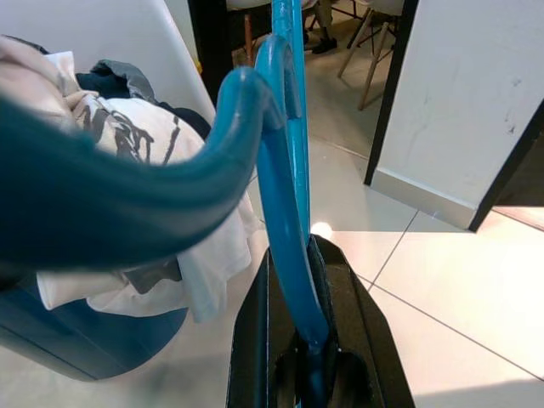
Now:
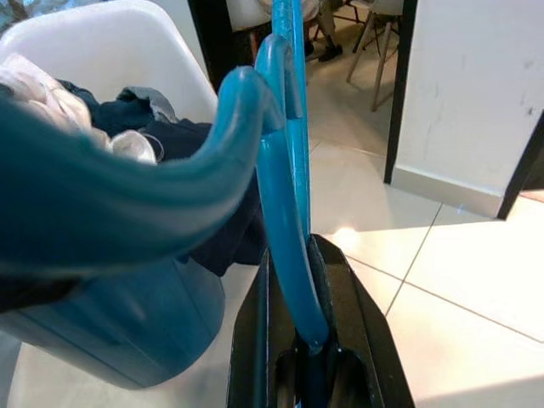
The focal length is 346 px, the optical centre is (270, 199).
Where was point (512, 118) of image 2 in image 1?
[495, 134]
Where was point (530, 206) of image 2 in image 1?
[501, 221]
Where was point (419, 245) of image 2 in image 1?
[391, 249]
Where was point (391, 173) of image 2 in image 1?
[372, 175]
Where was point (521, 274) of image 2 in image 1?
[485, 287]
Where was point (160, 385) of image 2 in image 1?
[113, 378]
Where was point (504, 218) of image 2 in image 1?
[475, 231]
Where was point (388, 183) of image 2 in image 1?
[368, 184]
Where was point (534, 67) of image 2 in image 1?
[521, 86]
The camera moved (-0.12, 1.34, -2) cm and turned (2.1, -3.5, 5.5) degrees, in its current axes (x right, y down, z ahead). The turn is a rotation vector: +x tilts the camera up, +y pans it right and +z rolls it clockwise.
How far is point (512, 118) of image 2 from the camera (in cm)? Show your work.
Same point in image 1: (495, 134)
Lens distortion: small
Corrected for the turn = (495, 134) rotated by (-2.1, 3.5, -5.5) degrees = (517, 122)
Parallax in x = 517 - 512 = 5 px, too small to triangulate
Estimated depth: about 84.6 cm
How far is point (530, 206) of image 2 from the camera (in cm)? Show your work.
Same point in image 1: (501, 221)
Lens distortion: small
Corrected for the turn = (501, 221) rotated by (-2.1, 3.5, -5.5) degrees = (535, 211)
Parallax in x = 535 - 530 = 5 px, too small to triangulate
Estimated depth: about 102.4 cm
